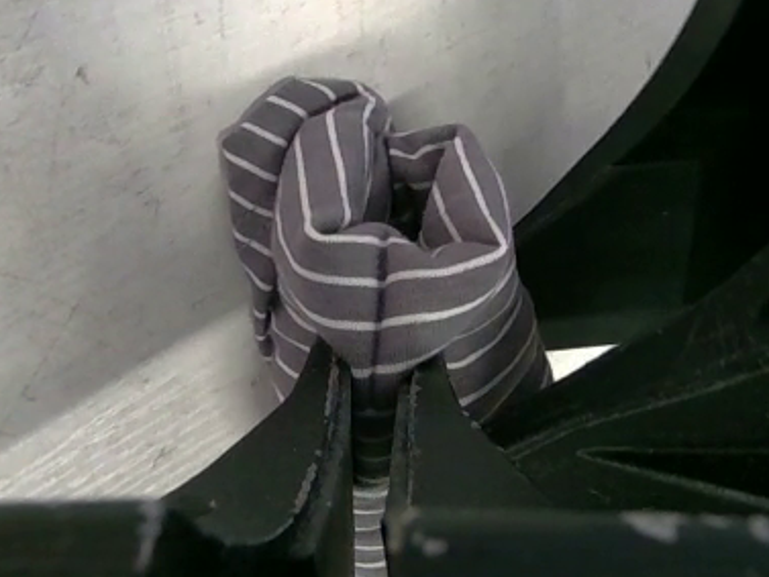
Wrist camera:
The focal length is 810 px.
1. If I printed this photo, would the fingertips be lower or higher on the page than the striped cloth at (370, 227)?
lower
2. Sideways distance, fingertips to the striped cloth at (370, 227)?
left: 0.3 cm
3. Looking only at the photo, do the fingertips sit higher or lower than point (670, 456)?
higher
